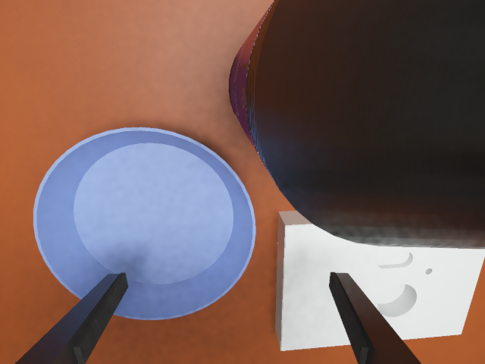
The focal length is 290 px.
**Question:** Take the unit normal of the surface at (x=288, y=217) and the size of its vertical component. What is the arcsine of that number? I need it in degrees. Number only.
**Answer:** 0

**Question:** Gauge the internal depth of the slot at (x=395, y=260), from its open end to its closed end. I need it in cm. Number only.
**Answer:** 0.3

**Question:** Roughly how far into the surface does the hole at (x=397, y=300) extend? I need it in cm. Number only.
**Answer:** 1.1

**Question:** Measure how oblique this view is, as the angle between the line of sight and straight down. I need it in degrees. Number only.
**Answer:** 20

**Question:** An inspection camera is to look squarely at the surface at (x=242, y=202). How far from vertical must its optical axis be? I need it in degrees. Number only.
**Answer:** 63

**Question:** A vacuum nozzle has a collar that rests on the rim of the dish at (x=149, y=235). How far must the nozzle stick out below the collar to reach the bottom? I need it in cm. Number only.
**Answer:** 1.7

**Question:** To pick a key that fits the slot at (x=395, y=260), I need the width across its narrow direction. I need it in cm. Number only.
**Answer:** 1.0

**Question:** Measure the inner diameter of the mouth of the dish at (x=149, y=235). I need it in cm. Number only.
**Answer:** 10.1

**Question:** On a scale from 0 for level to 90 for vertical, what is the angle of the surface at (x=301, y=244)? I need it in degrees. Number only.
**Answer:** 0

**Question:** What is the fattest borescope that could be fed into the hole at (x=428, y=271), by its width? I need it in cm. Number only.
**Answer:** 0.4

